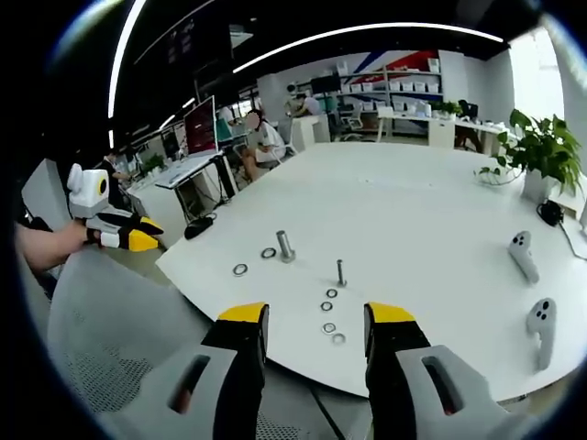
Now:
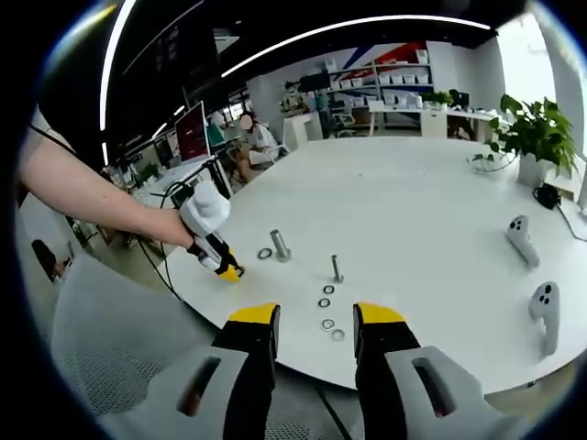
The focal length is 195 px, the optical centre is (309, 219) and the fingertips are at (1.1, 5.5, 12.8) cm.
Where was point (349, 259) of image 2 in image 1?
[354, 264]
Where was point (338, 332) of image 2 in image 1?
[339, 336]
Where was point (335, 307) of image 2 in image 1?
[337, 311]
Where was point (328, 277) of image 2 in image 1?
[332, 281]
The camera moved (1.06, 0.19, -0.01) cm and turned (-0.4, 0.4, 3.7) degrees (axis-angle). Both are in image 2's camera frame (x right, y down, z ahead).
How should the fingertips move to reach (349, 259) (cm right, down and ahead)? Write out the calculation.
Same point in image 1: (354, 264)
Lens distortion: small
With the camera's turn undone = (354, 264) rotated by (0.4, -0.4, -3.7) degrees = (355, 260)
Shift in x = 355 - 349 = 6 px, too small to triangulate
Estimated depth: about 35.5 cm
Right of the camera: about 7.7 cm
Down from the camera: about 7.6 cm
From the fingertips = (right, down, depth) - fingertips = (7.7, 7.6, 35.5) - (1.1, 5.5, 12.8) = (6.6, 2.1, 22.7) cm
If I closed now, would that point be between the fingertips? no
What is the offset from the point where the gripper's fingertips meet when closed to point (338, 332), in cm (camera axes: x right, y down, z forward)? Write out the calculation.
Same point in image 1: (339, 336)
Lens distortion: too large to triangulate
Estimated depth: about 24.4 cm
Right of the camera: about 4.2 cm
Down from the camera: about 16.3 cm
From the fingertips = (right, down, depth) - fingertips = (4.2, 16.3, 24.4) - (1.1, 5.5, 12.8) = (3.1, 10.8, 11.6) cm
If I closed now, would that point be between the fingertips? no
